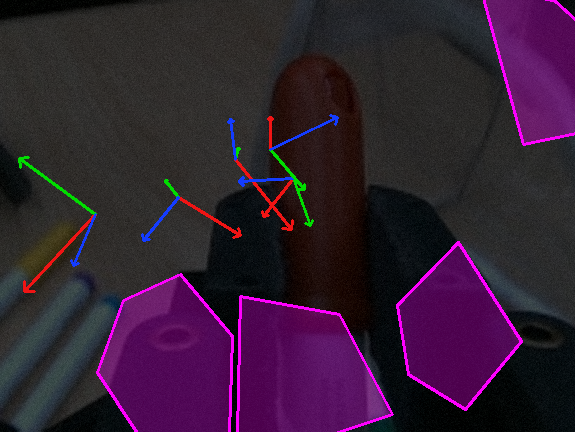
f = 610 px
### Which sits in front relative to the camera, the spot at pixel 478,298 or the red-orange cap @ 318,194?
spot at pixel 478,298

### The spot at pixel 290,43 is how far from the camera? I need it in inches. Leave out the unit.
10.0

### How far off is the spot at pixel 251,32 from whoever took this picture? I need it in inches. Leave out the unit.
23.5

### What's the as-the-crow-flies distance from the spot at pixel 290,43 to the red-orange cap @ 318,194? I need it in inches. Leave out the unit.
6.5

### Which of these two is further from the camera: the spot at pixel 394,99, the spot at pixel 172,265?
spot at pixel 394,99

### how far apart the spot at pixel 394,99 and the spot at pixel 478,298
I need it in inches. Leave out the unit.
19.1

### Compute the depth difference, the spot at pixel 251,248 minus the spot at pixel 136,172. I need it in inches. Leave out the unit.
-13.6

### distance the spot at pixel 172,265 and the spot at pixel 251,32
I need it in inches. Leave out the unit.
12.2

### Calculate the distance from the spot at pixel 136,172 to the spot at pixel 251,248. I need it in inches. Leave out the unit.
14.2

